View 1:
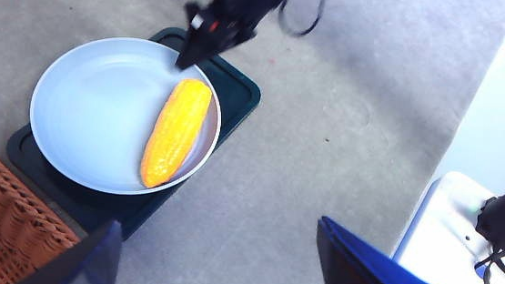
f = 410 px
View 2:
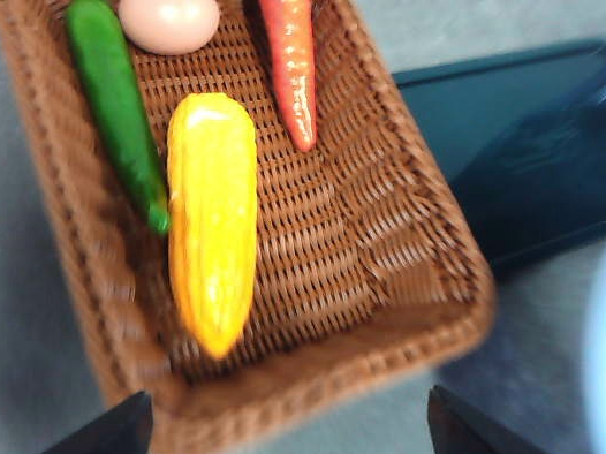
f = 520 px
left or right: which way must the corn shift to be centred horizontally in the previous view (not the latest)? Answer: Right
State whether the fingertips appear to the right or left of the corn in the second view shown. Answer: Right
